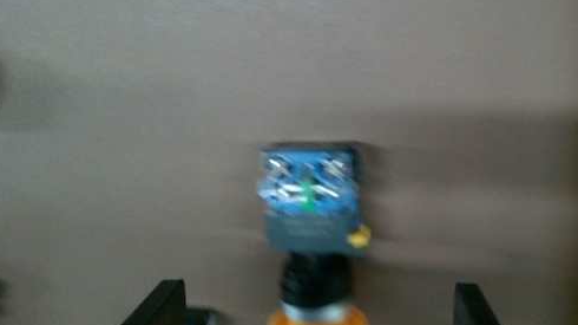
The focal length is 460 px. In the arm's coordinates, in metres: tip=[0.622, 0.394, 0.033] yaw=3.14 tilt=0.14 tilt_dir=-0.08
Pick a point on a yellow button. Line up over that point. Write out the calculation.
Yellow button: pixel (360, 238)
Spot straight below the gripper: (330, 280)
Offset right in the picture ≈ 0.012 m
Offset up in the picture ≈ 0.017 m
Picture right, in the arm's axes = (cos(yaw), sin(yaw)) = (cos(3.14), sin(3.14)) = (-1.000, 0.002)
Picture up, in the arm's axes = (-sin(yaw), cos(yaw)) = (-0.002, -1.000)
Move = offset right · picture right + offset up · picture up = 0.012 · (-1.000, 0.002) + 0.017 · (-0.002, -1.000) = (-0.012, -0.017) m
Goal = tip + move = (0.622, 0.394) + (-0.012, -0.017) = (0.610, 0.377) m
Length of the move = √((-0.012)² + (-0.017)²) = 0.021 m
Already lined up (within 0.02 m)? 0.021 ≥ 0.02, so no
